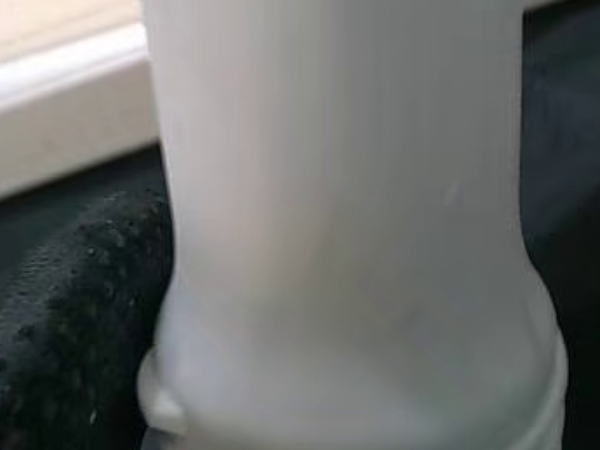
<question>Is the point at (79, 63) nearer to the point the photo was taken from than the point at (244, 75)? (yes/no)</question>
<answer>No</answer>
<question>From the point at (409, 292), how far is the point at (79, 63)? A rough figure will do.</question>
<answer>18 centimeters</answer>
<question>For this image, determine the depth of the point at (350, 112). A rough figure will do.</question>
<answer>6 centimeters</answer>
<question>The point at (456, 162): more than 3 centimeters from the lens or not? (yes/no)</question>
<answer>Yes</answer>
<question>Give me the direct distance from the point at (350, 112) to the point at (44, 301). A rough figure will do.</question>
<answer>3 centimeters</answer>
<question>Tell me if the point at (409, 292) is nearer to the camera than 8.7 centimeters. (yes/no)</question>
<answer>Yes</answer>
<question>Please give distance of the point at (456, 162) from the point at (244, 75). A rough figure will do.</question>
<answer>2 centimeters</answer>
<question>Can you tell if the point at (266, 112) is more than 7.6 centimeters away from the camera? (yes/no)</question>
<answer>No</answer>
